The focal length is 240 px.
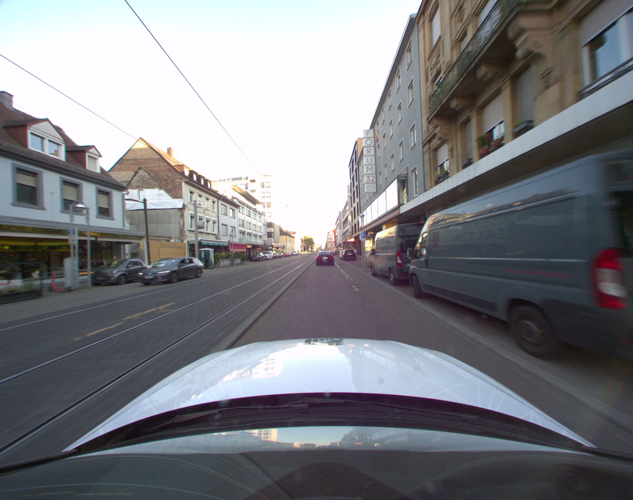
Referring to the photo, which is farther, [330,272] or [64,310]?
[330,272]

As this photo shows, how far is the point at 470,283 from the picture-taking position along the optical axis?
14.7 ft

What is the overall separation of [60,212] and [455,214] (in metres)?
21.6

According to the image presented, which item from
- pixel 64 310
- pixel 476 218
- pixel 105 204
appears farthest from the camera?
pixel 105 204

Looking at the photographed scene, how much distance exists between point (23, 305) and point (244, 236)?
4172 centimetres

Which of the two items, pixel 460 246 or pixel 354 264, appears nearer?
pixel 460 246

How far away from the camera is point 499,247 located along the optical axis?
368cm

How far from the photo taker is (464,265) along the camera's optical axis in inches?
180

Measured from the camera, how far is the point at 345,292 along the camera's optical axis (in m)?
8.43

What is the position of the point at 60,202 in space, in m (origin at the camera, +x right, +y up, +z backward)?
(-16.31, 2.86, -14.82)

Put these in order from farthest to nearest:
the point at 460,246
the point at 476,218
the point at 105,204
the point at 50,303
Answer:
the point at 105,204
the point at 50,303
the point at 460,246
the point at 476,218

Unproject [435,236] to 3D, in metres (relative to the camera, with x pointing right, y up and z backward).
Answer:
(2.84, 0.29, -5.88)

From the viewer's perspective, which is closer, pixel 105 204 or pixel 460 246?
pixel 460 246

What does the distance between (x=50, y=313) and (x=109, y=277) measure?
8.46 meters

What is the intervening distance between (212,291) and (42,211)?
13.5 metres

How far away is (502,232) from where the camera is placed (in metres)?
3.61

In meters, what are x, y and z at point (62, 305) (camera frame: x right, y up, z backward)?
(-9.04, -1.96, -8.28)

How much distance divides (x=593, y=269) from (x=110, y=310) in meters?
9.67

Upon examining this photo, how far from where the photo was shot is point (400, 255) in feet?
30.1

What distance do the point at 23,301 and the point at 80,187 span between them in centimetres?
1001

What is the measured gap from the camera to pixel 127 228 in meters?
19.8

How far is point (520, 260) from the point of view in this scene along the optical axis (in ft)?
10.8

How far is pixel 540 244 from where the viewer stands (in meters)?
3.00
